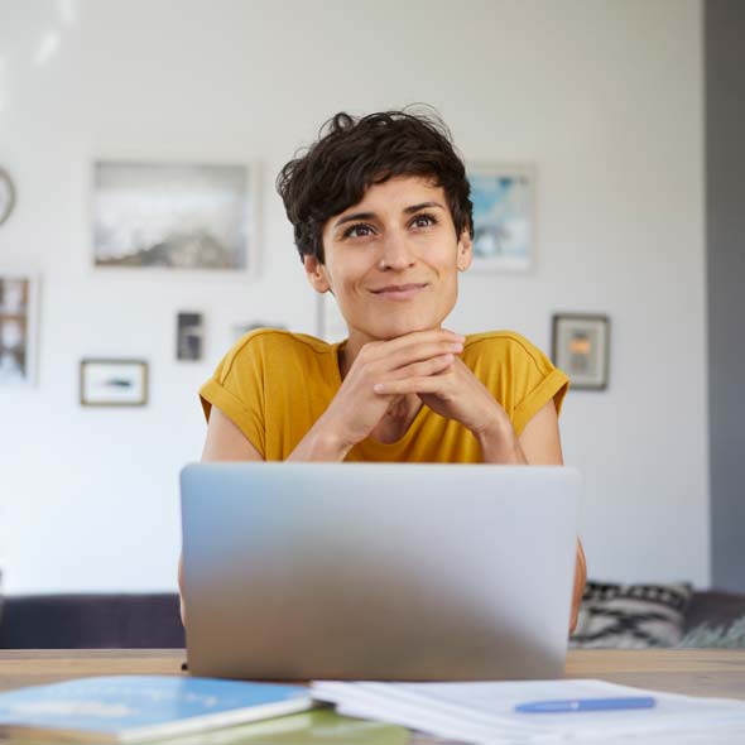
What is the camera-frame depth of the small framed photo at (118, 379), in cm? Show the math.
Edges: (79, 382), (148, 382)
Actual size parallel to the image plane ≈ 25.7 cm
Size in the image = 148 − 79 = 69 px
Focal length ≈ 1130 px
Distance from the camera = focal length × actual size / size in the image = 1130 × 25.7 / 69 = 420.9 cm
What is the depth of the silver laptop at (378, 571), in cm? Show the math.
Edges: (182, 571), (575, 571)
Actual size parallel to the image plane ≈ 31.0 cm
Size in the image = 575 − 182 = 393 px
Distance from the camera = focal length × actual size / size in the image = 1130 × 31.0 / 393 = 89.1 cm
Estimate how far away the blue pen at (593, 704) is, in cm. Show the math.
Edges: (515, 708), (655, 702)
Actual size parallel to the image plane ≈ 10.0 cm
Size in the image = √((655 − 515)² + (708 − 702)²) = 140 px
Distance from the camera = focal length × actual size / size in the image = 1130 × 10.0 / 140 = 80.7 cm
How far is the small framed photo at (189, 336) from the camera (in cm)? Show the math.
Edges: (190, 311), (189, 362)
Actual size parallel to the image plane ≈ 18.8 cm
Size in the image = √((190 − 189)² + (362 − 311)²) = 51 px
Distance from the camera = focal length × actual size / size in the image = 1130 × 18.8 / 51 = 416.5 cm
